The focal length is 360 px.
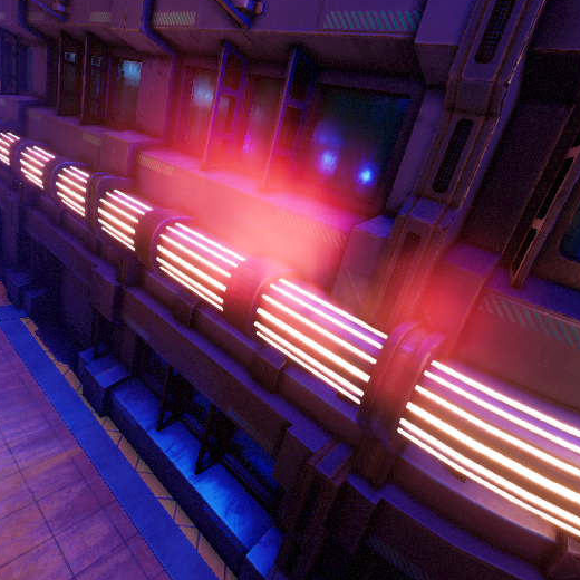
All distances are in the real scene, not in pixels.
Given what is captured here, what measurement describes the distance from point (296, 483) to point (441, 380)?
2422 millimetres

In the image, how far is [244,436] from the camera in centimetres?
594

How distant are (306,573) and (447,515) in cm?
196

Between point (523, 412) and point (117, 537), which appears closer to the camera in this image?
point (523, 412)

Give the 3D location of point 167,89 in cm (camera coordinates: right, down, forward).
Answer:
(-194, -317, 561)

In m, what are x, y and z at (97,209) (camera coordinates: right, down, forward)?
(-2.96, -1.24, 5.46)

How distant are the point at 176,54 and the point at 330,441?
600 cm

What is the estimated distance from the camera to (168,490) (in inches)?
247

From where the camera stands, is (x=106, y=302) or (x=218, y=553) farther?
(x=106, y=302)

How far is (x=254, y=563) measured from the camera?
4880 mm

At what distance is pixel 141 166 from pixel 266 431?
4390mm

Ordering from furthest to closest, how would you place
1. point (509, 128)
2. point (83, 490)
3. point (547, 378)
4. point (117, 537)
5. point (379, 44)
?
point (83, 490)
point (117, 537)
point (379, 44)
point (509, 128)
point (547, 378)

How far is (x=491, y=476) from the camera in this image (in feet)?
8.26

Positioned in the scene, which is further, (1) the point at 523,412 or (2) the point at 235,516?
(2) the point at 235,516

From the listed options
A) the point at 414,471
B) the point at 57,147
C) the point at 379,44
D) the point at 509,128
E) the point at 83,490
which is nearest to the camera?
the point at 509,128

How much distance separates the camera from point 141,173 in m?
5.62

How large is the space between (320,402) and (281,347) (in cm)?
116

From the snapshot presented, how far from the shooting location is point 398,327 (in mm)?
2801

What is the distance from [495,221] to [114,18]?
607 centimetres

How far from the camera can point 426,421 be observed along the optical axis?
2.71 metres

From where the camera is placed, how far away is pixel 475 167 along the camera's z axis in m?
2.65

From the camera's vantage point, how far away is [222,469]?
6069 millimetres

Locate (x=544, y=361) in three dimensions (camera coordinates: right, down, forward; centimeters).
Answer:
(194, 55, 273)
